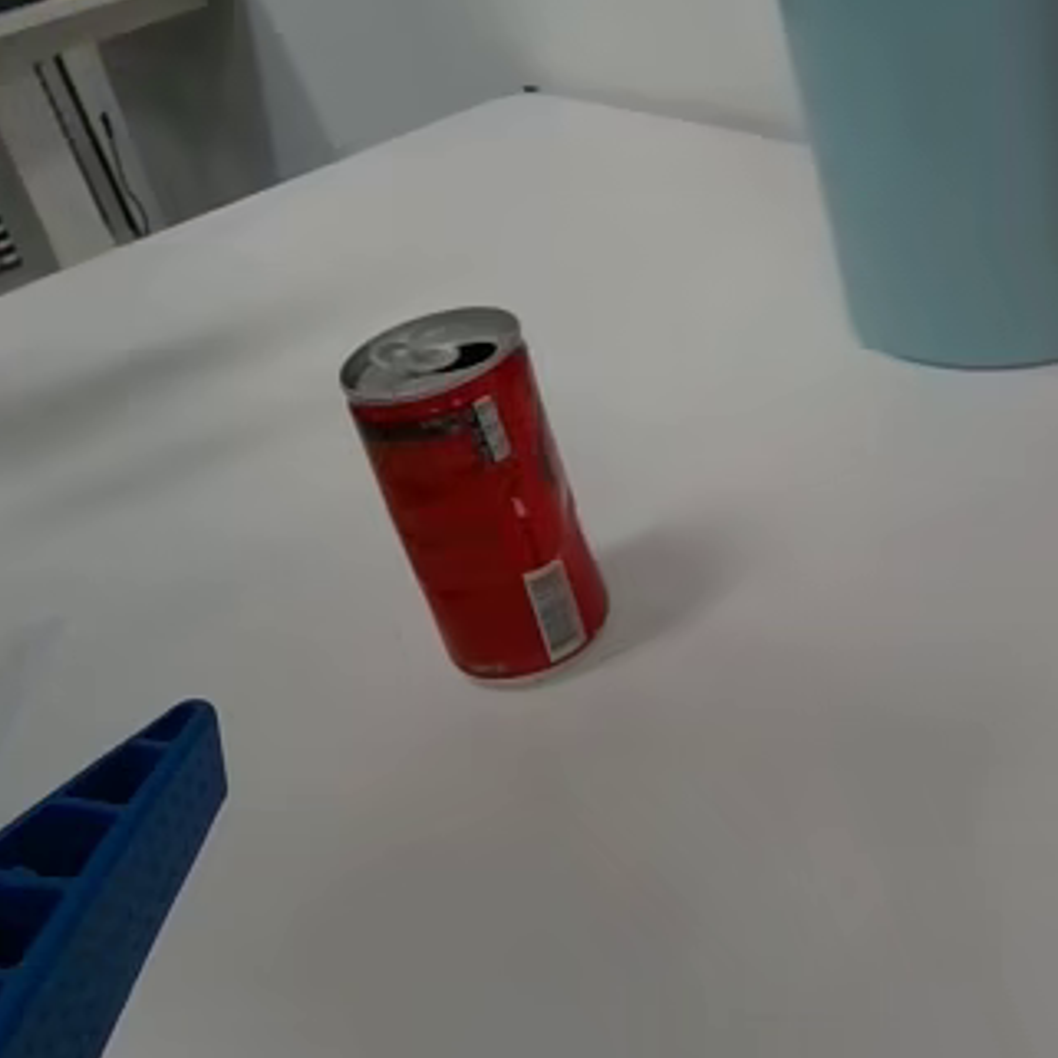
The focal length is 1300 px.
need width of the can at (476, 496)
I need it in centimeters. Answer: Looks like 5 centimeters.
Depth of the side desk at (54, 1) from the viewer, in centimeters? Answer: About 158 centimeters from the camera.
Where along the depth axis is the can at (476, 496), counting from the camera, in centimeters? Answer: Looks like 36 centimeters.
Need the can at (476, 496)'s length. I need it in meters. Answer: Best guess, 0.11 meters.
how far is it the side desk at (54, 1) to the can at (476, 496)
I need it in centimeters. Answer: 150 centimeters
